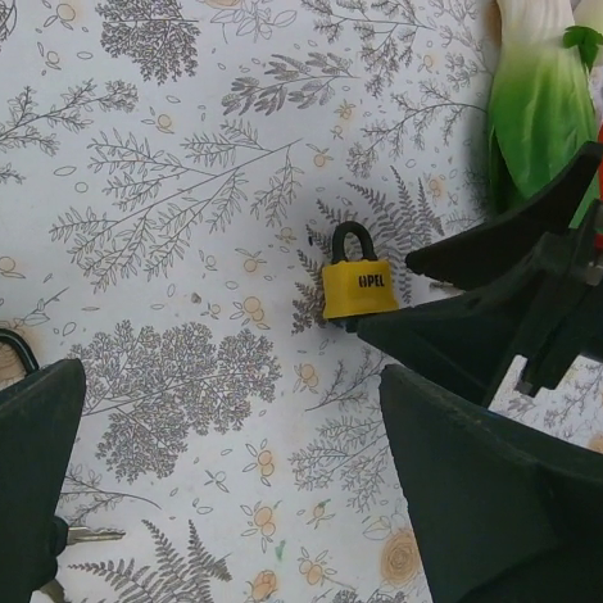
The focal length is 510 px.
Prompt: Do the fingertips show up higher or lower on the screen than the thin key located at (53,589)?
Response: Higher.

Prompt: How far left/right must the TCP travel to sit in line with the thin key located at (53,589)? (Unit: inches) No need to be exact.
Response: 4 in to the left.

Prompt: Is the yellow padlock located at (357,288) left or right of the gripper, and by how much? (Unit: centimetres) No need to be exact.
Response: 8 cm to the right.

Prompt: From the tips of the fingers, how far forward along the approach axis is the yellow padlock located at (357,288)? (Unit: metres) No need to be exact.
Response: Around 0.13 m.

